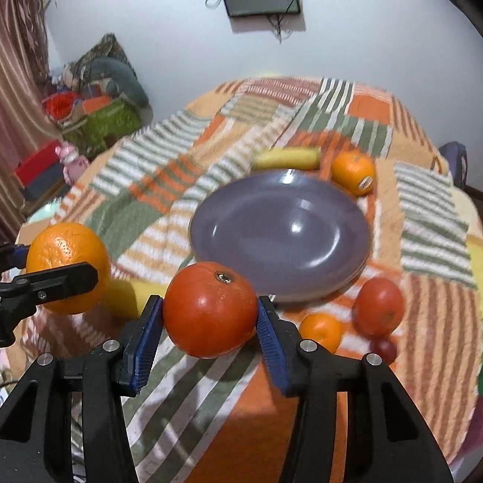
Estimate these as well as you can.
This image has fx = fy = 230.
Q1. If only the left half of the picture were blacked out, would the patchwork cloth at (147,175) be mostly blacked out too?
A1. yes

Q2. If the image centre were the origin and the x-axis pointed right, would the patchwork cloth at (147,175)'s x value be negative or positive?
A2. negative

